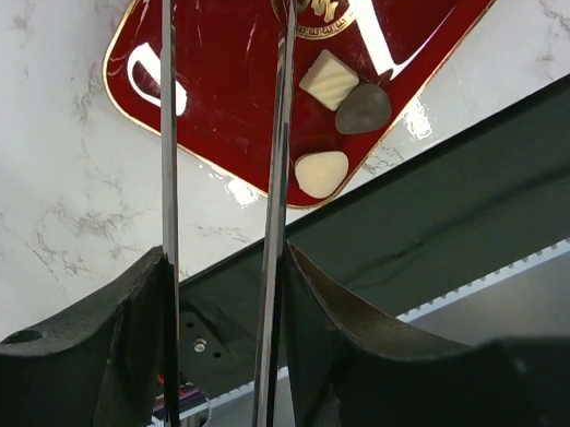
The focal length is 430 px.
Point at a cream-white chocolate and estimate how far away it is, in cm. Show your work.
Pixel: (328, 80)
Edge pixels: (311, 67), (348, 94)
Apparent size = sqrt((348 - 311)^2 + (94 - 67)^2) = 46 px
True size ≈ 2.7 cm
Distance = focal length * true size / apparent size = 430 * 2.7 / 46 = 25.2 cm
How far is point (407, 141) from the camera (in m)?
0.287
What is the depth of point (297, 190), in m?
0.284
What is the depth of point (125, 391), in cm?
8.5
